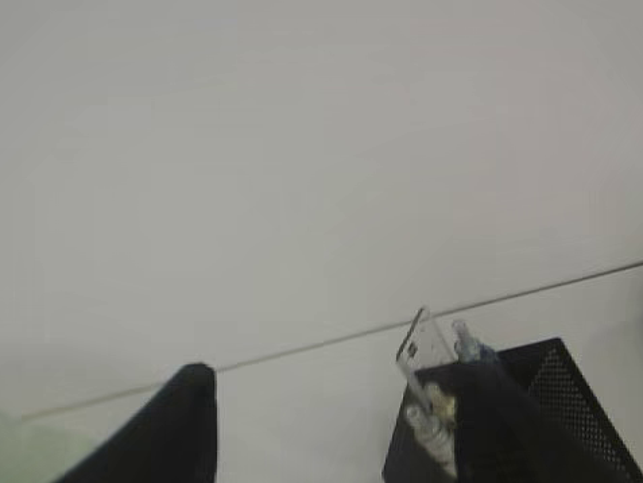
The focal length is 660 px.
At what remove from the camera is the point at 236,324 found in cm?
41.8

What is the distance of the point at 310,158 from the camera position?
52.0cm

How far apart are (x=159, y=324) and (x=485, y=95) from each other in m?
0.346

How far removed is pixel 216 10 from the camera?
2.153 ft

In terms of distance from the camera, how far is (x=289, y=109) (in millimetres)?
559

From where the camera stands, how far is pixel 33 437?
1.024 ft

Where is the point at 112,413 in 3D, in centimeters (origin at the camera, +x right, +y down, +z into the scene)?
(-11.8, 9.7, 37.7)

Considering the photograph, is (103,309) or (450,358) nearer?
(450,358)

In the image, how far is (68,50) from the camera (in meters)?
0.604

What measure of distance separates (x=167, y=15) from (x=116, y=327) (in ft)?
1.176

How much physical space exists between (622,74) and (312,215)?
13.18 inches

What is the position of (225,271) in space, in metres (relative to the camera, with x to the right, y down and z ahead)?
(-0.064, 0.020, 0.445)

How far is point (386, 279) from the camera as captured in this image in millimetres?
445

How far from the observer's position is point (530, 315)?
1.414ft

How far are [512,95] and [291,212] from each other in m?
0.239

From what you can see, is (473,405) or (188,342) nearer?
(473,405)

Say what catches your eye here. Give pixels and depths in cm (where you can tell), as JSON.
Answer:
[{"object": "pen holder", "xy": [566, 405], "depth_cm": 29.3}, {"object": "clear ruler", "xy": [418, 344]}]

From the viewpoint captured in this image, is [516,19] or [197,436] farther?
[516,19]
